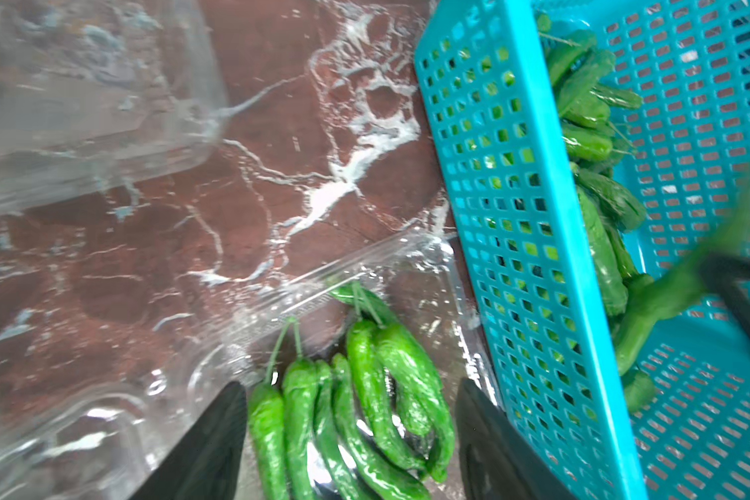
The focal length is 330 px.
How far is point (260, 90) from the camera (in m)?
0.190
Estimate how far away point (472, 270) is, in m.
0.226
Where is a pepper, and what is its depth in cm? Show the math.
Pixel: (401, 352)
Opposite edges: (390, 324), (449, 459)
Size in the image = √((449 − 390)² + (459 − 324)²) = 147 px
Physical size ≈ 8.2 cm
Depth = focal length × physical size / size in the image = 330 × 8.2 / 147 = 18.4 cm
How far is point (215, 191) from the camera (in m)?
0.178
